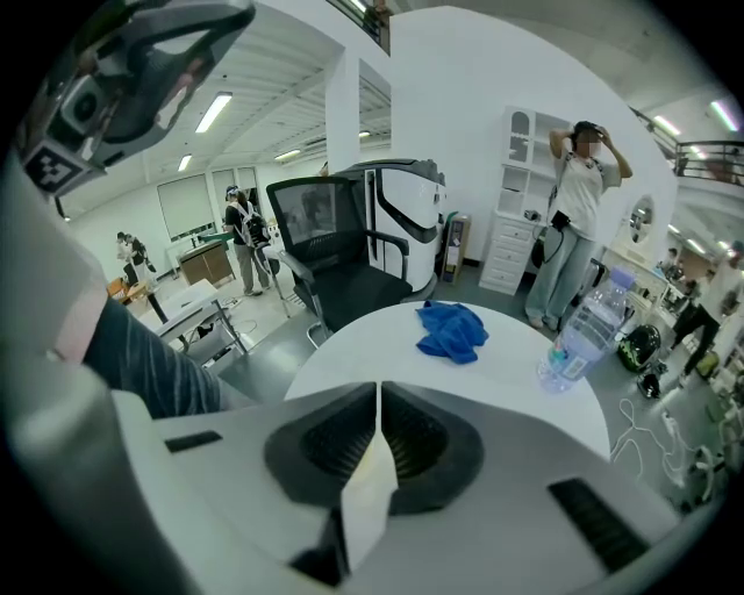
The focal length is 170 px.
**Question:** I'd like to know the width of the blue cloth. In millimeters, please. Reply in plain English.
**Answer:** Probably around 105 mm.

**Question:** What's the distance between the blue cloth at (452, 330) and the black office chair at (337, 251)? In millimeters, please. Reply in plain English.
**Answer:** 863 mm

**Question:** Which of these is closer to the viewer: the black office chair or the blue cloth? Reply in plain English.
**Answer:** Should be the blue cloth.

